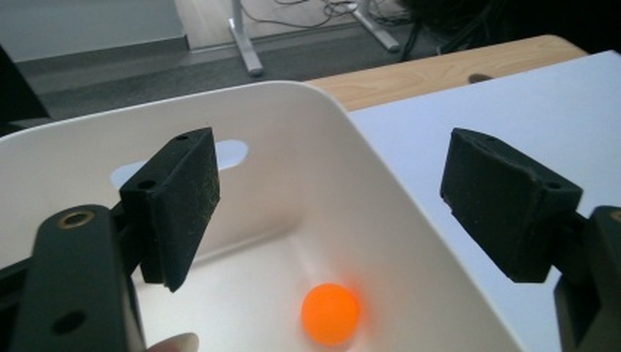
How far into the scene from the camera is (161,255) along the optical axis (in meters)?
0.076

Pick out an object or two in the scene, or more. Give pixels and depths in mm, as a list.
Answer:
- bin [308, 132]: 198 mm

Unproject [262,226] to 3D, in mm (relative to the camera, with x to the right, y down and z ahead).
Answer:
(-41, 43, 274)

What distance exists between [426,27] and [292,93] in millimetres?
2088

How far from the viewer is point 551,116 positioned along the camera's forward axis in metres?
0.419

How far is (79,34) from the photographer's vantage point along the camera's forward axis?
4.774 ft

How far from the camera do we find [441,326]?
14.2 cm

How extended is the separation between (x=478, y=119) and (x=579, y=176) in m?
0.125

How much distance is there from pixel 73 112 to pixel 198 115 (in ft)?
4.886

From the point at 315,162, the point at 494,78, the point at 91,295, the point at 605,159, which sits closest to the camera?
the point at 91,295

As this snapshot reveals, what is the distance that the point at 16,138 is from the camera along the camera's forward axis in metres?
0.151

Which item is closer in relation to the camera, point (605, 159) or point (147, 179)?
point (147, 179)

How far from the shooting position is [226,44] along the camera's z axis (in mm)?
1722

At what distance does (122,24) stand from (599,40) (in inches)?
77.85

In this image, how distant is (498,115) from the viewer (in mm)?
414

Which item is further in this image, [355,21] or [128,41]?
[355,21]

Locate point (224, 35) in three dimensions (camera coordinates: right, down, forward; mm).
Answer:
(-480, -787, 1777)

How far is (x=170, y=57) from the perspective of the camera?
1.602 meters
